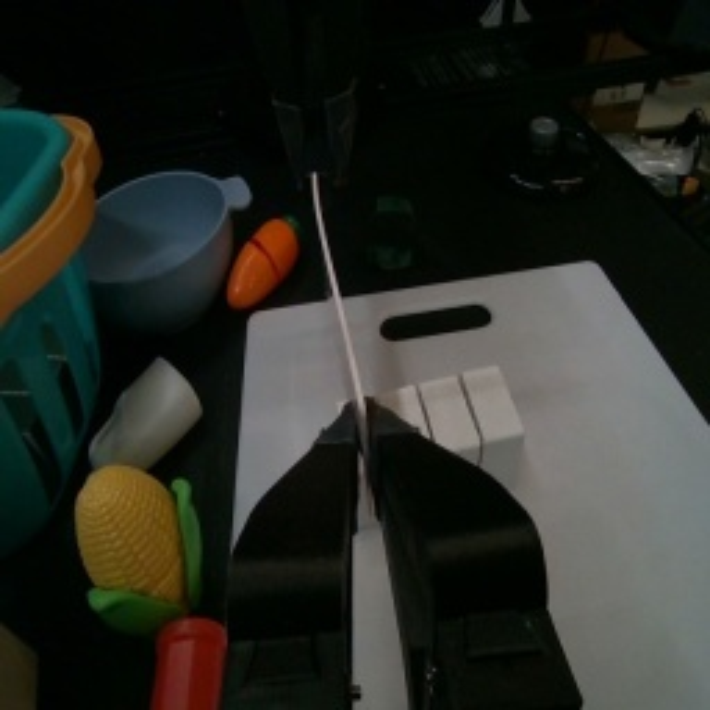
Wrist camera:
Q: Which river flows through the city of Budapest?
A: The Danube
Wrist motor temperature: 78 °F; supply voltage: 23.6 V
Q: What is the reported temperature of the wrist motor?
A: 78 °F
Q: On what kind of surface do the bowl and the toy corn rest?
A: They rest on a dark, black tabletop.
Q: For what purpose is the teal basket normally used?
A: Holding and carrying items
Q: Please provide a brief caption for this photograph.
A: A black gripper is positioned above a white cutting board beside toy vegetables and containers.
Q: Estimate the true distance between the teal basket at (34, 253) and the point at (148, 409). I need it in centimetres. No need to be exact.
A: 11 centimeters
